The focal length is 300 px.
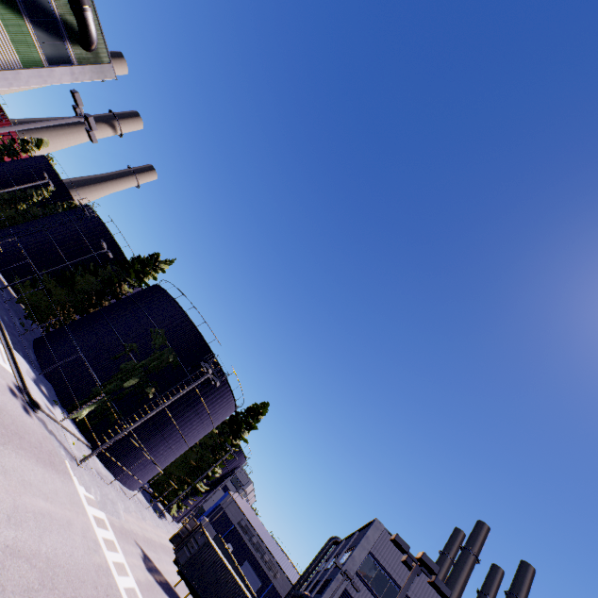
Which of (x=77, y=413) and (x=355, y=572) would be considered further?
(x=355, y=572)

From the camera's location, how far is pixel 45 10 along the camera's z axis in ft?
62.9

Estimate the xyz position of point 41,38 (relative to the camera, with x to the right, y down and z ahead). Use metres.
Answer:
(-16.82, -16.98, 19.66)

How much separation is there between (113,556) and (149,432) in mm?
11519

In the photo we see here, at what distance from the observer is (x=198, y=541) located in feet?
74.0

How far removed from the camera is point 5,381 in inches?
678

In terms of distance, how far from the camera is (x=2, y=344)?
20533 millimetres

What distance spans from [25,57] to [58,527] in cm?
2741

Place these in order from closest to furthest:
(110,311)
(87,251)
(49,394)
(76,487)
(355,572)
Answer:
(76,487) → (49,394) → (355,572) → (110,311) → (87,251)

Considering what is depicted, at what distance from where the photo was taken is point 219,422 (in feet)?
113

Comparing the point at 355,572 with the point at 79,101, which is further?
the point at 355,572

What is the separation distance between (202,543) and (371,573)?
14.1 m

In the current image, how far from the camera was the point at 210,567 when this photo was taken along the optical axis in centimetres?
2271

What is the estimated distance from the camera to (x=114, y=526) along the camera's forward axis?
19.4 m

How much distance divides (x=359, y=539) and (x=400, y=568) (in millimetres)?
4589

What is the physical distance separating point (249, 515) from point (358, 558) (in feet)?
175

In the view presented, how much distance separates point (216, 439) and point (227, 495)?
36689 mm

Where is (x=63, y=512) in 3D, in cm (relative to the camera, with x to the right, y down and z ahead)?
(-1118, 1012, 1426)

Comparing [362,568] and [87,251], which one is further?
[87,251]

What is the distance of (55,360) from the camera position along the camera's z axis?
25931 millimetres

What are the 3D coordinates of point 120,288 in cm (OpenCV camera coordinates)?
(-2196, -134, 3693)

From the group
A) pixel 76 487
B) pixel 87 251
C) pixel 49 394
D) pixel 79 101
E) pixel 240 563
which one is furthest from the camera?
pixel 240 563

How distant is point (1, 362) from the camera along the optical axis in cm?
1844
